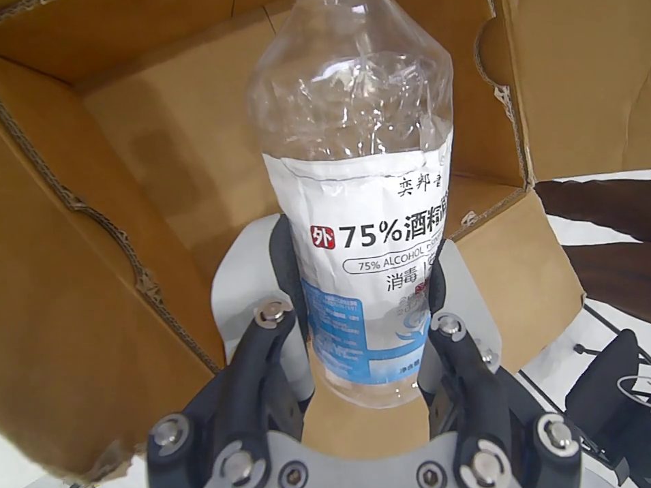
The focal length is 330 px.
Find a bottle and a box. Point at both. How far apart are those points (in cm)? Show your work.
Bottle: at (357, 156), depth ≈ 8.7 cm
Box: at (144, 110), depth ≈ 28.0 cm
Gap across the image ≈ 21.7 cm
Depth gap = 28.0 - 8.7 = 19.3 cm
Straight-line distance = √(gap across the image² + depth gap²) = √(21.7² + 19.3²) = 29.0 cm
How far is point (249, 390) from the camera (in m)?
0.073
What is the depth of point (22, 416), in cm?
7.4
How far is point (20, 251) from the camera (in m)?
0.107
